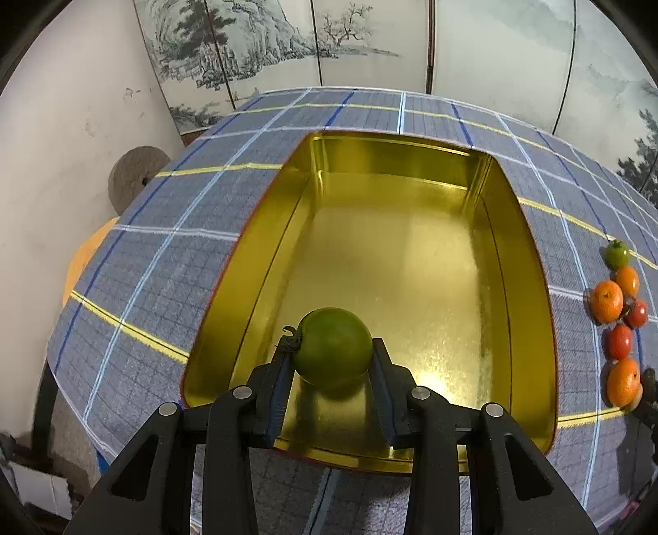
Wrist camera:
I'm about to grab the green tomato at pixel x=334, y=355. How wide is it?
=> 0.030m
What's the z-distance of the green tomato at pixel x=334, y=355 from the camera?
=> 0.099m
